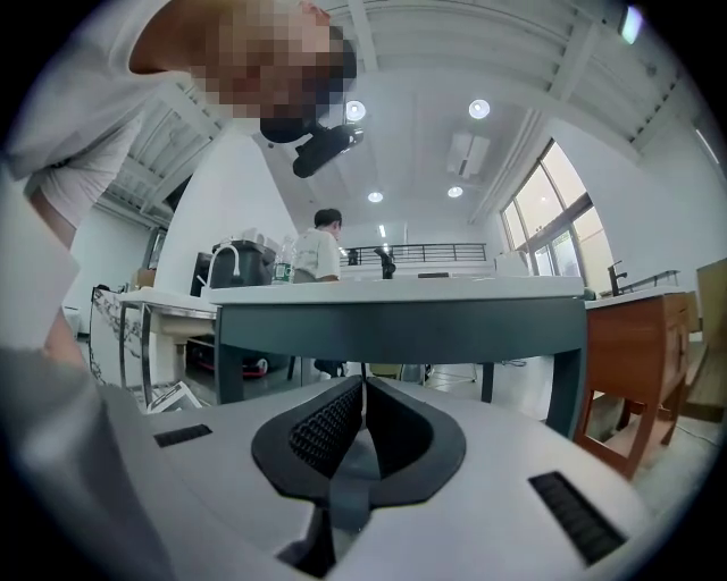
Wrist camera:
Operator: Compute the depth of the surface at (228, 267) in camera coordinates.
A) 11.0 centimetres
B) 112.7 centimetres
C) 51.9 centimetres
D) 23.9 centimetres
Robot: B
Operator: Of the dark-framed table at (398, 320) and the standing person at (318, 255), which is a longer way from the camera?
A) the standing person
B) the dark-framed table
Robot: A
Operator: Estimate the distance that separates the dark-framed table at (398, 320) and the standing person at (318, 255).
A) 84.8 centimetres
B) 256.8 centimetres
C) 177.5 centimetres
D) 122.7 centimetres
Robot: A
Operator: The surface at (260, 331) closer than the surface at (520, 278)?
A) Yes
B) No
Robot: B
Operator: From where this photo was taken, how far away is the surface at (301, 310)?
A) 11.0 centimetres
B) 16.1 centimetres
C) 23.8 centimetres
D) 35.1 centimetres
Robot: C
Operator: Compared with the surface at (444, 330), is the surface at (312, 257) farther from the camera?
A) Yes
B) No
Robot: A
